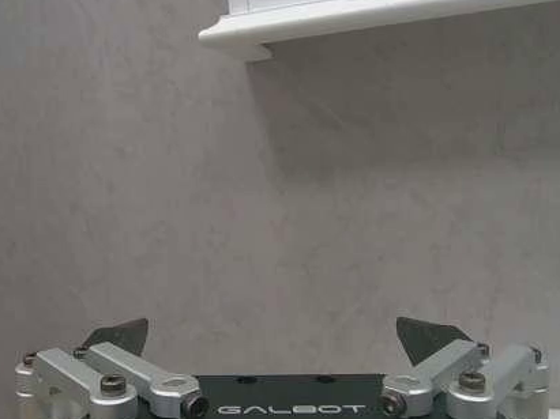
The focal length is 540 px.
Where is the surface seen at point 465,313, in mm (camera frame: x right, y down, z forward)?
(180, 102, 535)

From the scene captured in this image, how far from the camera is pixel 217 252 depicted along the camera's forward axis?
23.01 inches

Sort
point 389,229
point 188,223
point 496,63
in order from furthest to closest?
point 188,223
point 389,229
point 496,63

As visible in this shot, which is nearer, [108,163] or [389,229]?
[389,229]

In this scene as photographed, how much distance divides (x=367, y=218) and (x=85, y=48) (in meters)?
0.36

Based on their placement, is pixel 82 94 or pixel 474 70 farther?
pixel 82 94

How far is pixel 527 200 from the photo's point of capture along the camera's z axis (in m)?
0.51

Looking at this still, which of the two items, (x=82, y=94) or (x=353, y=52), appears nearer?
(x=353, y=52)

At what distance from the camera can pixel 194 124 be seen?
570 mm

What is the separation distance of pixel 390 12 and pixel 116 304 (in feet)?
1.44

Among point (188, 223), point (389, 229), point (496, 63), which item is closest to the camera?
point (496, 63)

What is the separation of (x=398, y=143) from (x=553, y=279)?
191 millimetres

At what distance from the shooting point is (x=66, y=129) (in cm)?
60.8

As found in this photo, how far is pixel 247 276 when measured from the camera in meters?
0.58

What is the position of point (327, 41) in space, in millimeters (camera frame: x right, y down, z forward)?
(46, -164, 525)

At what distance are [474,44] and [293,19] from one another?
0.609 feet

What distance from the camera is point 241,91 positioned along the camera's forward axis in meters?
0.55

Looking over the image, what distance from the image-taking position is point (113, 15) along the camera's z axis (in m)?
0.58

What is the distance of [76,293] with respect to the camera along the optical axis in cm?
63.3

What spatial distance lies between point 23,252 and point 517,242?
0.55 metres

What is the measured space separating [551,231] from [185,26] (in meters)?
0.41

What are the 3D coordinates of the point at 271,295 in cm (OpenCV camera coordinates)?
(-0.9, 9.3, 57.7)

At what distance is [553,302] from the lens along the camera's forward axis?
51.6 cm
